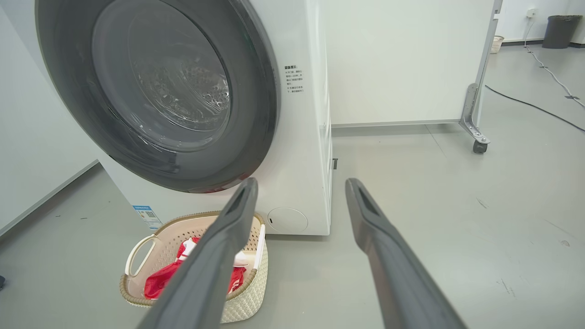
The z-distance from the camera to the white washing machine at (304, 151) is 17.5 in.
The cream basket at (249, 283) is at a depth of 15.1 in.
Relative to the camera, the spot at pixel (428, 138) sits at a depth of 38.0 in.
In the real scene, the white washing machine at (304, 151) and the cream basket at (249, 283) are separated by 10.1 in, point to point.
